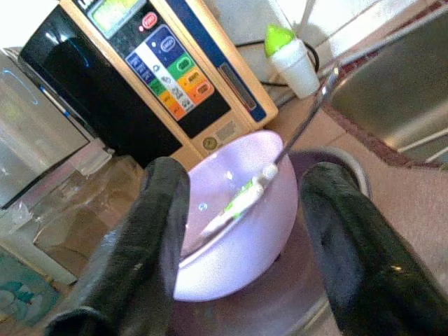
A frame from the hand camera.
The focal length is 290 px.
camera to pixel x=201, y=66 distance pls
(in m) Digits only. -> 0.355
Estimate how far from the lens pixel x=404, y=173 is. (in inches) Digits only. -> 7.5
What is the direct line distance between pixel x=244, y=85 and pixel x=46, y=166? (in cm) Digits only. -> 24.3
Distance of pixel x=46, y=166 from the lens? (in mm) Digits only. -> 270
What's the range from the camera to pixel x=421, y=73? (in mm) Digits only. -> 412
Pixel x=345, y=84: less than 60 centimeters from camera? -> Yep.
